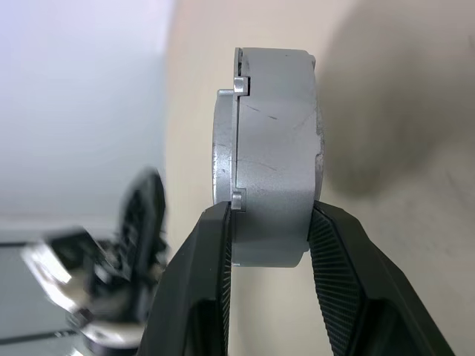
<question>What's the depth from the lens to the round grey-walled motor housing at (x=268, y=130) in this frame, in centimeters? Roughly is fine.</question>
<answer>The round grey-walled motor housing at (x=268, y=130) sits about 9 centimeters away.</answer>
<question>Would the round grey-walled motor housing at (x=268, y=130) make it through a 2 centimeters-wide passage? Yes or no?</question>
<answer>No.</answer>
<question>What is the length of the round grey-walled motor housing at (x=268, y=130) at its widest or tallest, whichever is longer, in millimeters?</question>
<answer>Probably 77 millimeters.</answer>
